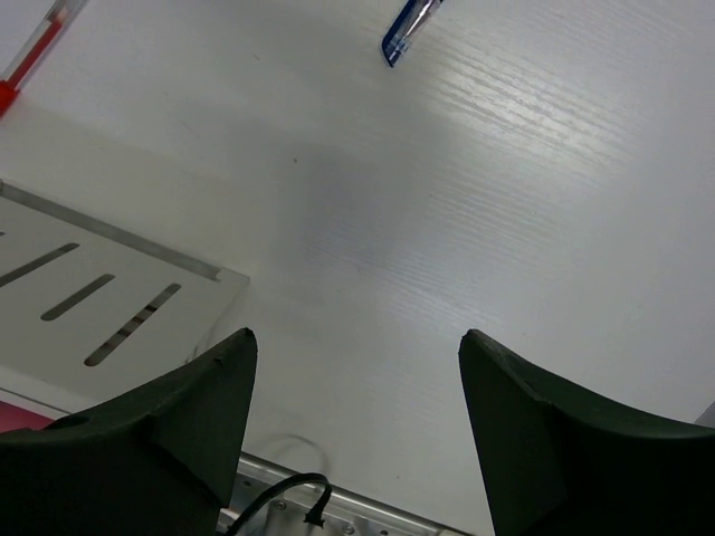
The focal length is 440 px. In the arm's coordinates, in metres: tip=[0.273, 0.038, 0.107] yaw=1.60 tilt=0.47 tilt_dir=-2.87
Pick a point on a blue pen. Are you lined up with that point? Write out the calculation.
Blue pen: pixel (413, 19)
Spot straight below the gripper: (384, 226)
Error right in the picture ≈ 0.014 m
Error up in the picture ≈ 0.109 m
Picture right, in the arm's axes = (cos(yaw), sin(yaw)) = (cos(1.60), sin(1.60)) = (-0.029, 1.000)
Picture up, in the arm's axes = (-sin(yaw), cos(yaw)) = (-1.000, -0.029)
Move = error right × picture right + error up × picture up = 0.014 × (-0.029, 1.000) + 0.109 × (-1.000, -0.029) = (-0.109, 0.011) m
Target = tip + move = (0.273, 0.038) + (-0.109, 0.011) = (0.164, 0.049) m
Length of the move = √((-0.109)² + 0.011²) = 0.110 m
Lined up (within 0.02 m)? 0.110 ≥ 0.02, so no
